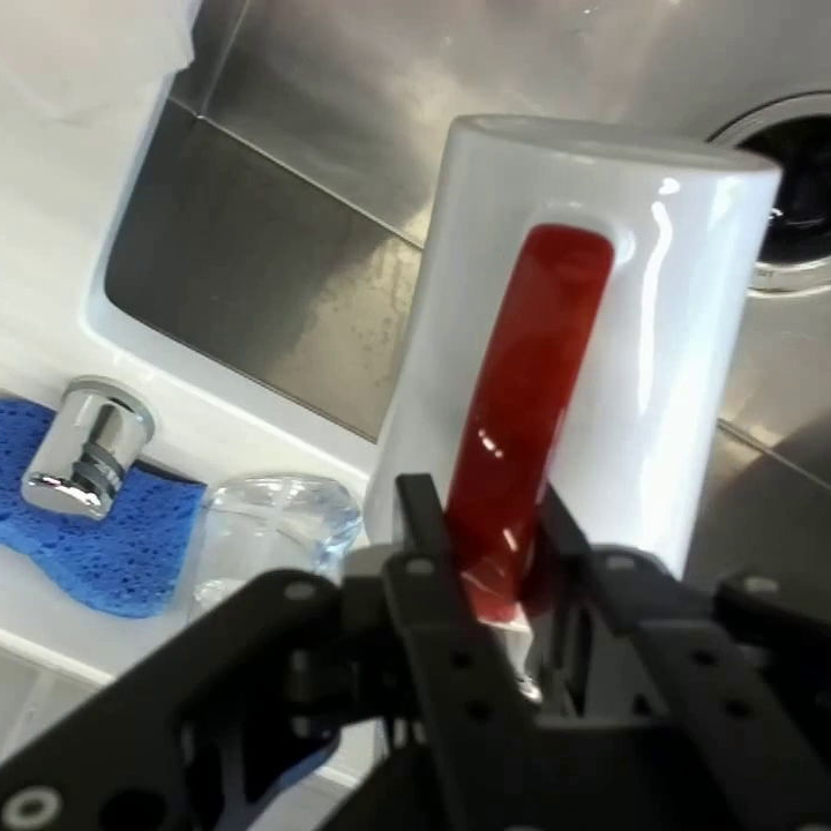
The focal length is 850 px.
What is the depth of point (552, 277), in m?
0.143
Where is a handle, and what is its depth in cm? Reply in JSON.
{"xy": [563, 267], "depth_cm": 14.2}
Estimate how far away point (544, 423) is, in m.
0.145
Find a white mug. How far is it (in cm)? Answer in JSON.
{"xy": [599, 221], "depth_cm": 15.5}
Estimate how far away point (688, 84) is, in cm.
38.9
